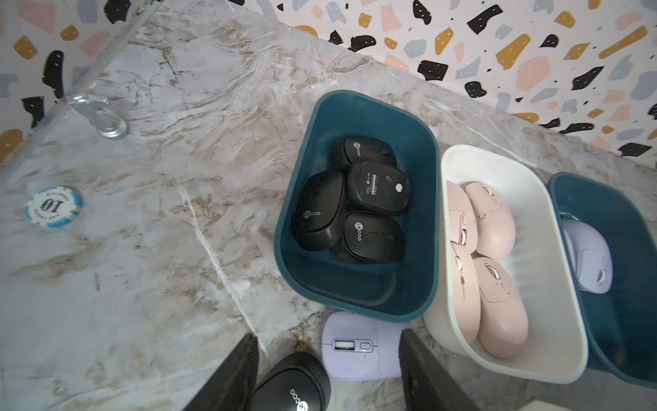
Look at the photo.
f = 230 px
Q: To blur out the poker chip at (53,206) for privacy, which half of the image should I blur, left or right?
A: left
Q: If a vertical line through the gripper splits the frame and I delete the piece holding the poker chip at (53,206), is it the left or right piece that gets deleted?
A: left
